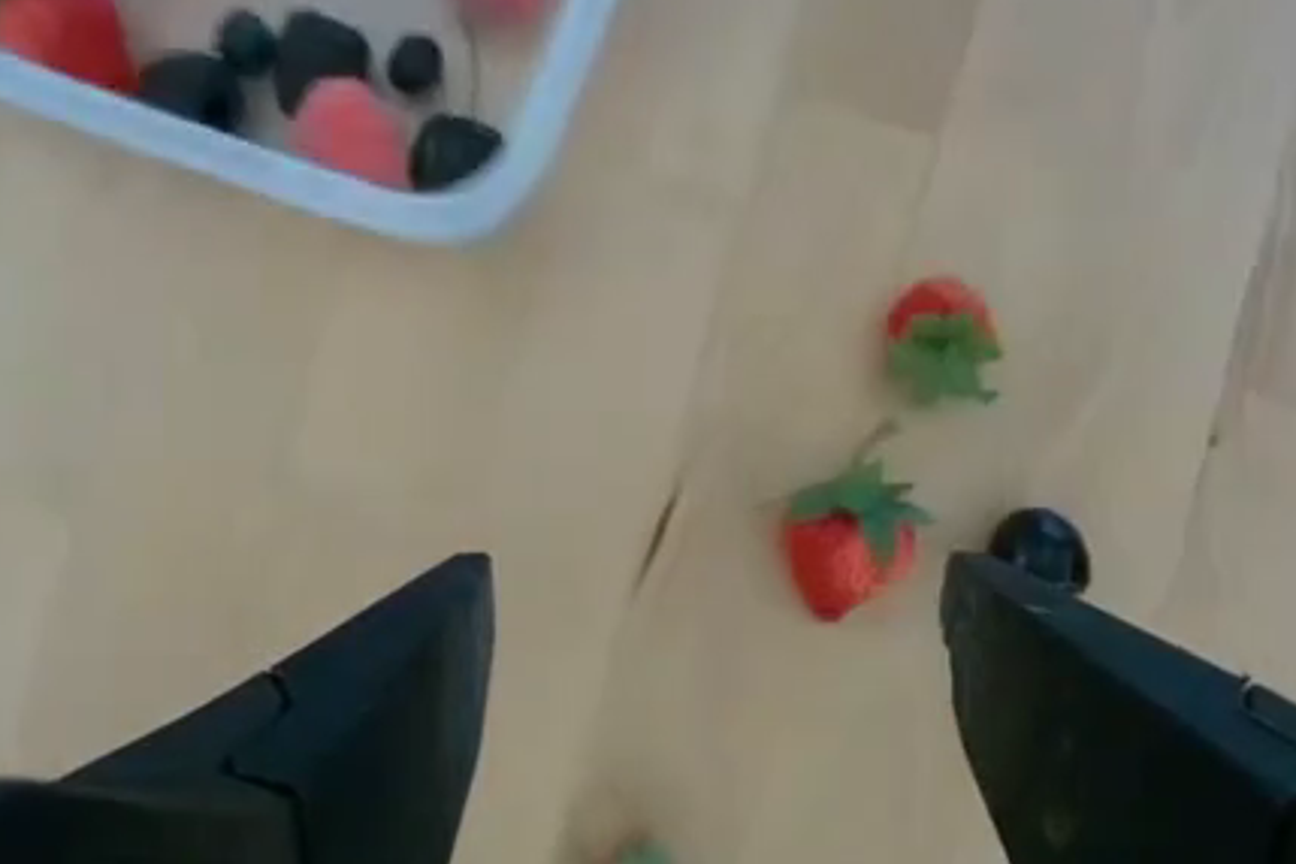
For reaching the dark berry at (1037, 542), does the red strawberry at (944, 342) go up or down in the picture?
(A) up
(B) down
B
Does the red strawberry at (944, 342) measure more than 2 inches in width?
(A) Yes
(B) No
B
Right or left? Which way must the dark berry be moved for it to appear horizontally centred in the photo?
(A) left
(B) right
A
